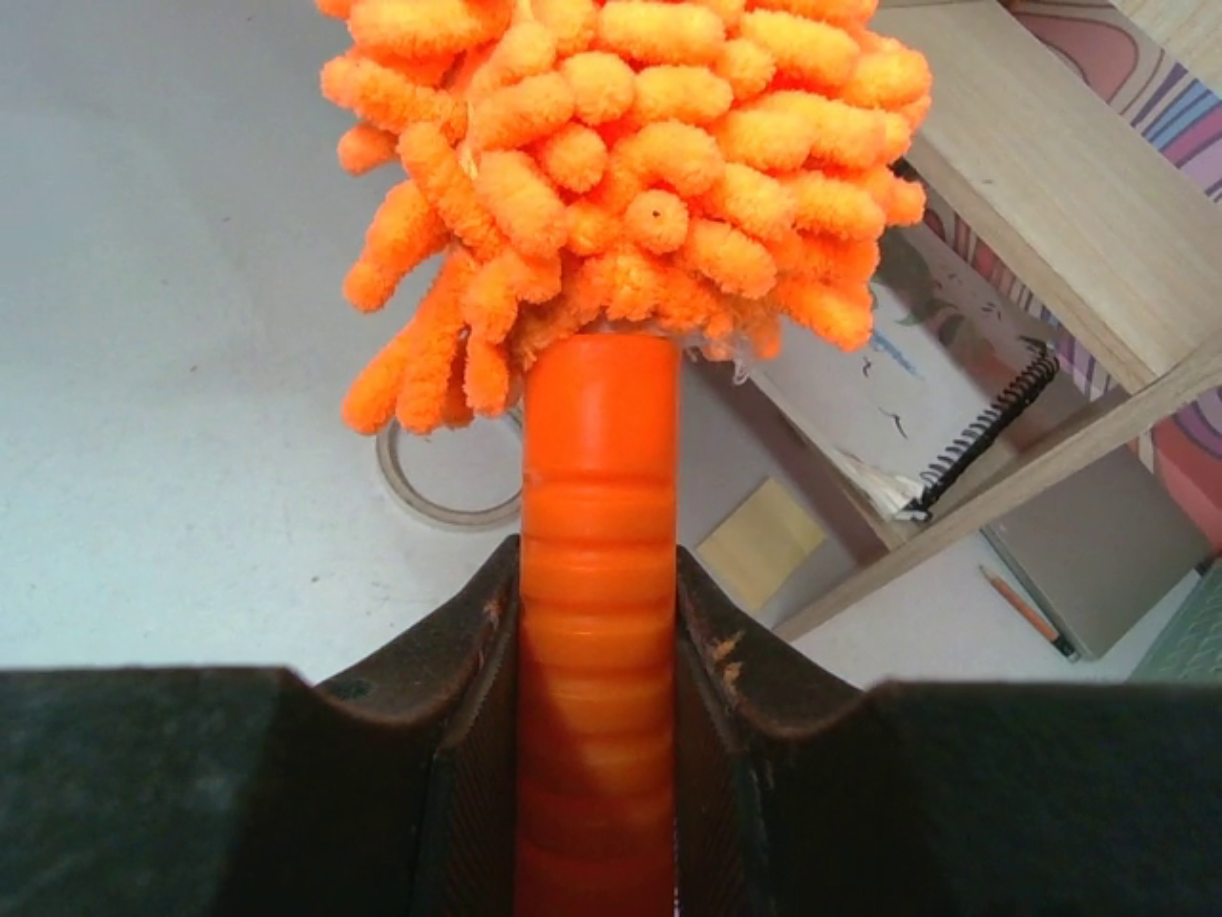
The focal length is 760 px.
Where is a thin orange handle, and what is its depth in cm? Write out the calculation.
Position in the image: (596, 554)
Edges: (520, 624), (675, 625)
Size in the image = sqrt((675 - 520)**2 + (625 - 624)**2) = 155 px
Physical size ~ 2.2 cm
Distance from the camera = focal length * physical size / size in the image = 760 * 2.2 / 155 = 10.8 cm
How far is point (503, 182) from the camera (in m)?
0.095
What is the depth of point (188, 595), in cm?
34.3
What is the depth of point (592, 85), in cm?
9.3
